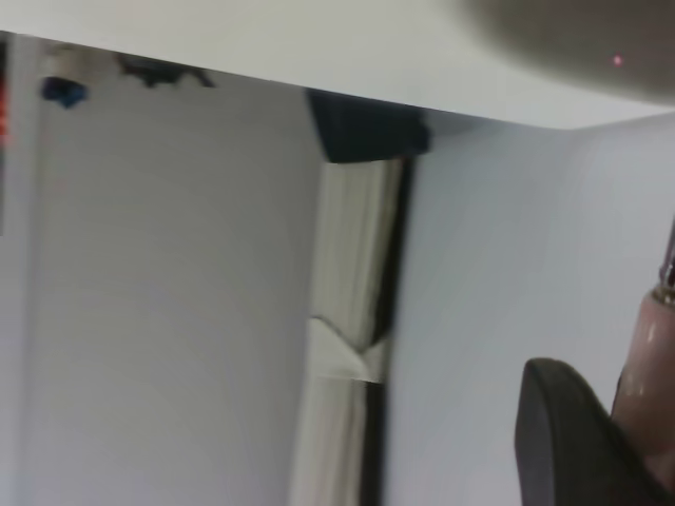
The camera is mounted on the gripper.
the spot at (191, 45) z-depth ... 48.5 centimetres
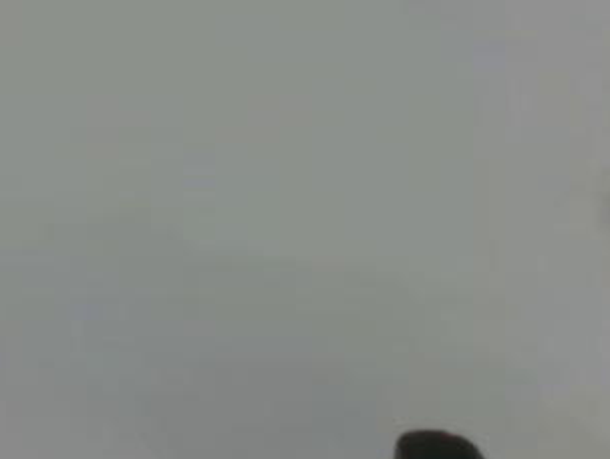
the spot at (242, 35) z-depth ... 70.6 centimetres
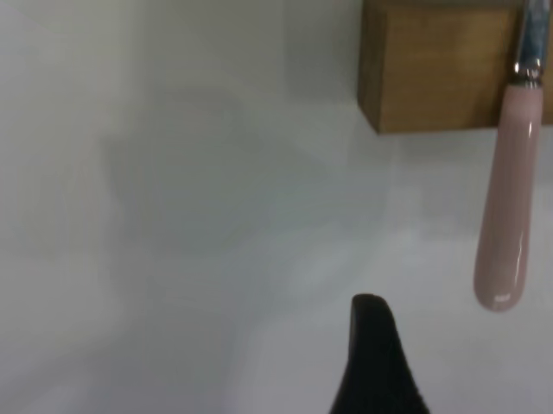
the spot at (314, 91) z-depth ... 16.7 centimetres
